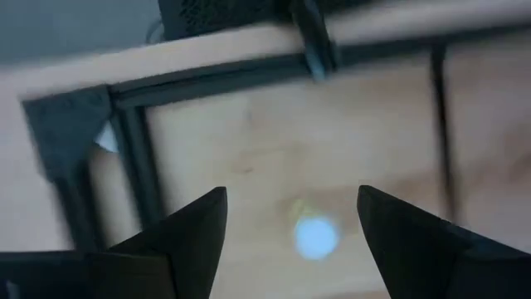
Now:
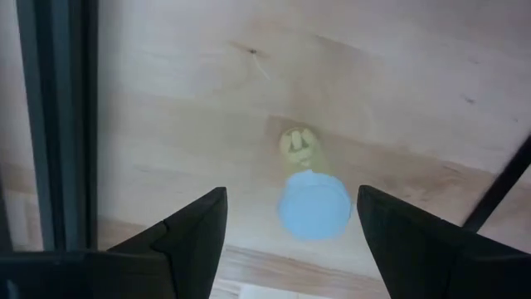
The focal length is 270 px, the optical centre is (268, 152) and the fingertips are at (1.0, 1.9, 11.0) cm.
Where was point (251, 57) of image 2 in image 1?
[248, 173]
